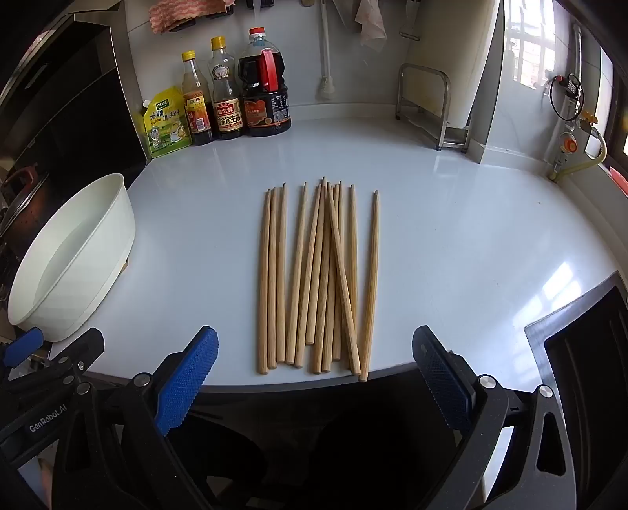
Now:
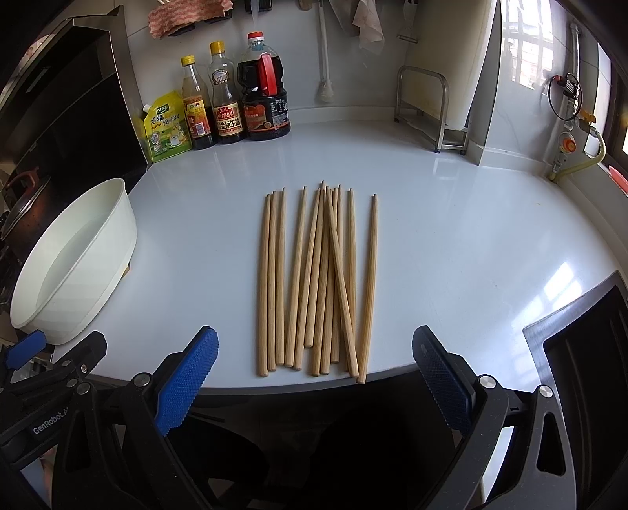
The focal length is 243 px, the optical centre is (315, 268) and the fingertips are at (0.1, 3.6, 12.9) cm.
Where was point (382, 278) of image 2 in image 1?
[386, 277]
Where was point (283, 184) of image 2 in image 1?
[284, 180]
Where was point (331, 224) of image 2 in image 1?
[333, 221]
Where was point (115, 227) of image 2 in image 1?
[114, 223]
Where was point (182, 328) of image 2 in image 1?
[182, 326]
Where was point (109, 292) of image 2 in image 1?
[107, 289]
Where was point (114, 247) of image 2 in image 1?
[112, 243]
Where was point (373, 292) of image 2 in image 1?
[375, 289]
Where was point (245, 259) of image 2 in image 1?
[246, 256]
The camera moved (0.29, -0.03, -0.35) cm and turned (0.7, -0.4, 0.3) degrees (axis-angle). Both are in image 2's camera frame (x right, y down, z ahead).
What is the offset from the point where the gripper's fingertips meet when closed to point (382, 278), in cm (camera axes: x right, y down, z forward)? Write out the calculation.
Same point in image 1: (386, 277)
Lens distortion: small
Corrected for the turn = (386, 277) rotated by (-0.7, 0.4, -0.3) degrees = (388, 280)
Disparity in x = 388 - 382 = 6 px, too small to triangulate
Depth: about 22.3 cm
Right of the camera: about 6.3 cm
Down from the camera: about 1.0 cm
From the fingertips = (right, down, depth) - fingertips = (6.3, 1.0, 22.3) - (0.1, 3.6, 12.9) = (6.2, -2.6, 9.4) cm
Would closing now pinch that exact spot? no
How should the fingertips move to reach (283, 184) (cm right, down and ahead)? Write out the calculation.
Same point in image 1: (284, 180)
Lens distortion: small
Corrected for the turn = (284, 180) rotated by (-0.7, 0.4, -0.3) degrees = (285, 184)
Disparity in x = 285 - 283 = 2 px, too small to triangulate
Depth: about 34.0 cm
Right of the camera: about -4.7 cm
Down from the camera: about -12.2 cm
From the fingertips = (right, down, depth) - fingertips = (-4.7, -12.2, 34.0) - (0.1, 3.6, 12.9) = (-4.8, -15.8, 21.1) cm
Would closing now pinch that exact spot? no
